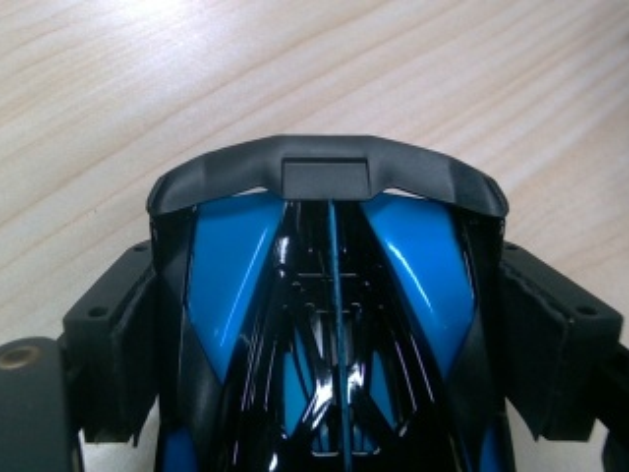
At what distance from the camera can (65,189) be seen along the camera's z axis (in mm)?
115

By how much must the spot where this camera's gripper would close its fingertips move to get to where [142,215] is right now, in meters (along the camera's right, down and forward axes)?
(-0.048, -0.013, 0.001)

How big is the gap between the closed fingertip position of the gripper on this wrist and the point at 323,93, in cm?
5.7

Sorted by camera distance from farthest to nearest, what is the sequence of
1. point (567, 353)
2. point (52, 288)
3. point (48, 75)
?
point (48, 75) > point (52, 288) > point (567, 353)

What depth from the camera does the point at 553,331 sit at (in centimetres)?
6.7

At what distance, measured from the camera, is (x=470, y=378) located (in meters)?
0.072

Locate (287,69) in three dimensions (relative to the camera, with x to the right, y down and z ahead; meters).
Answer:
(-0.009, -0.054, 0.138)

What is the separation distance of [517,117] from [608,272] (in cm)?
5.2

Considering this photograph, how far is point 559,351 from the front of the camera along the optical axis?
0.066 metres

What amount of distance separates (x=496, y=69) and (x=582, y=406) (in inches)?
4.44

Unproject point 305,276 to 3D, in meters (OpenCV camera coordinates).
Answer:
(-0.002, 0.007, 0.075)

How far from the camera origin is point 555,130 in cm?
13.7

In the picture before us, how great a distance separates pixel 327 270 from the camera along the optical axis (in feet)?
0.248

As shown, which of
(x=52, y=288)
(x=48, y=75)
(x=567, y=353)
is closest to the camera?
(x=567, y=353)

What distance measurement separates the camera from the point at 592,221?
0.413 ft

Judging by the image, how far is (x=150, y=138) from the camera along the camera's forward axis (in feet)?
0.406

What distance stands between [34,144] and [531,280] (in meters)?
0.132

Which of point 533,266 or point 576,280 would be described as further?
point 576,280

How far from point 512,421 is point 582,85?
0.367 feet

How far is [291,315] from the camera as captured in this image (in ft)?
0.239

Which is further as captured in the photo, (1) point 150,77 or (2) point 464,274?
(1) point 150,77

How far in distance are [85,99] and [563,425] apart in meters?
0.144

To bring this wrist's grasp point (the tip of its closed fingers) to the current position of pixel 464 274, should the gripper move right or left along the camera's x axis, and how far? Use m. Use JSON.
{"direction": "right", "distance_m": 0.026}

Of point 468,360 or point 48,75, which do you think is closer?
point 468,360

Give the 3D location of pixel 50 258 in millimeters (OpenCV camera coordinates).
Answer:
(-70, 6, 108)

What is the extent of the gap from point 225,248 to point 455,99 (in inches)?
3.89

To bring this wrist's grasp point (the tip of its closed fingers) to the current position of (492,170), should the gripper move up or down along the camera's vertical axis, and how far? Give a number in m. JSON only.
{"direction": "up", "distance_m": 0.027}
